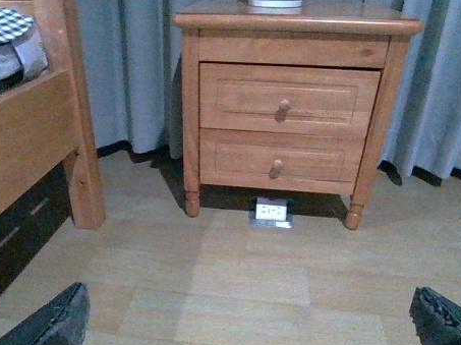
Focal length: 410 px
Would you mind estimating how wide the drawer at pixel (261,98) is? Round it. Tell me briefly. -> 0.14 m wide.
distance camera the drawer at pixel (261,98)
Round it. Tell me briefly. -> Maybe 0.87 m.
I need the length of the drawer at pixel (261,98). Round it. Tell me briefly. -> 0.36 m.
